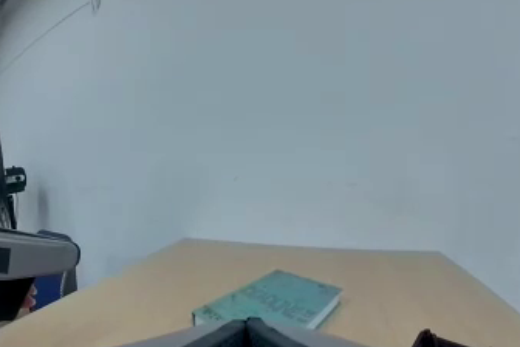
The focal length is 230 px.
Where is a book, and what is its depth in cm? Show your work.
Pixel: (271, 299)
Opposite edges: (217, 297), (340, 301)
Apparent span = sqrt((340 - 217)**2 + (301 - 297)**2) = 123 px
Actual span ~ 23.6 cm
Distance = focal length * actual span / apparent span = 230 * 23.6 / 123 = 44.1 cm
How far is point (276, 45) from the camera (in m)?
0.770
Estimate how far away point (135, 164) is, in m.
0.999
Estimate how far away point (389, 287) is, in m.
0.492
